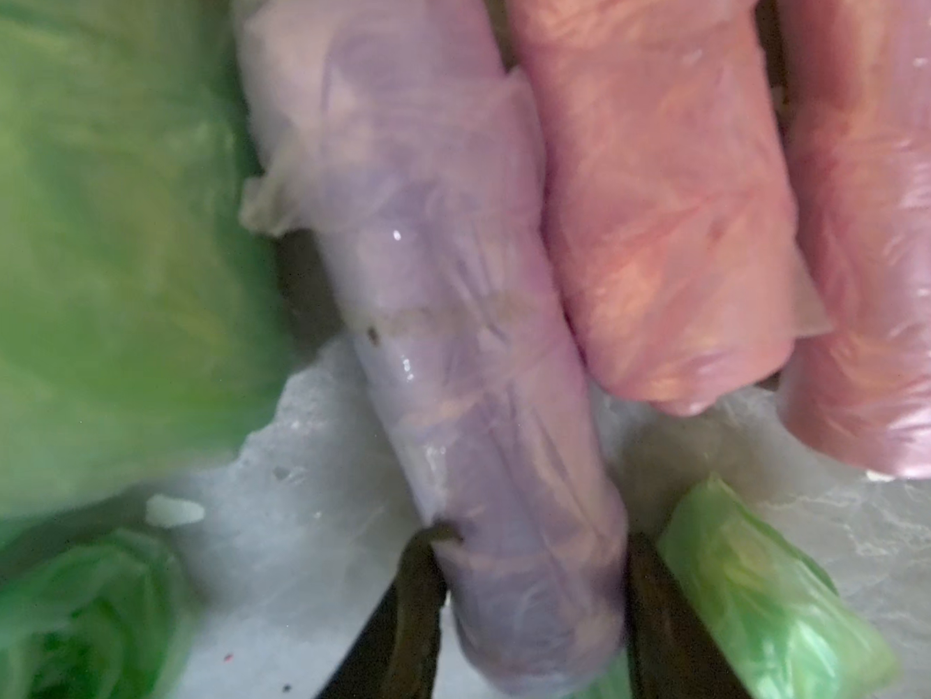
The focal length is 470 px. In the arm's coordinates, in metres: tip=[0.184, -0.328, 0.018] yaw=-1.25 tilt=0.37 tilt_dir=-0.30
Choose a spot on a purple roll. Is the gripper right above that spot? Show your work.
Purple roll: at (433, 294)
Spot straight below the gripper: (527, 559)
Offset right in the image ≈ -0.016 m
Offset up in the image ≈ 0.055 m
Image right, in the arm's axes = (cos(yaw), sin(yaw)) = (cos(-1.25), sin(-1.25)) = (0.315, -0.949)
Image up, in the arm's axes = (-sin(yaw), cos(yaw)) = (0.949, 0.315)
Move = offset right × image right + offset up × image up = -0.016 × (0.315, -0.949) + 0.055 × (0.949, 0.315) = (0.047, 0.033) m
Target = tip + move = (0.184, -0.328) + (0.047, 0.033) = (0.231, -0.295) m
Length of the move = √(0.047² + 0.033²) = 0.057 m
Lined up (within 0.02 m)? 0.057 ≥ 0.02, so no
